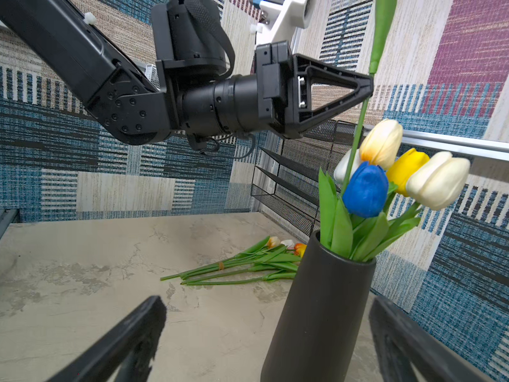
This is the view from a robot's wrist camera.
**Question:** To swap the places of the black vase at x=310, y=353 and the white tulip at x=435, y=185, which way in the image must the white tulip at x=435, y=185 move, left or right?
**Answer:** left

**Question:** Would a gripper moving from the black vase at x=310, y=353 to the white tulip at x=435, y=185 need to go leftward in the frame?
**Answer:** no

